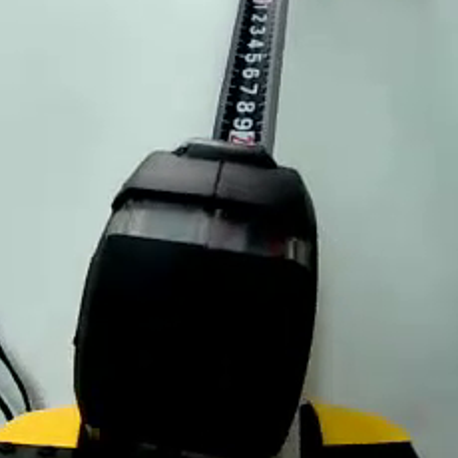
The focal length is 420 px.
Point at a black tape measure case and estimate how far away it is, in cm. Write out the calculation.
Pixel: (202, 283)
Edge pixels: (84, 296), (310, 334)
Size in the image = √((310 - 84)² + (334 - 296)²) = 229 px
Physical size ≈ 4.0 cm
Depth = focal length · physical size / size in the image = 420 · 4.0 / 229 = 7.3 cm
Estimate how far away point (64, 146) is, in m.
0.178
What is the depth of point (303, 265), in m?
0.070
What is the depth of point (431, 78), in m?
0.200
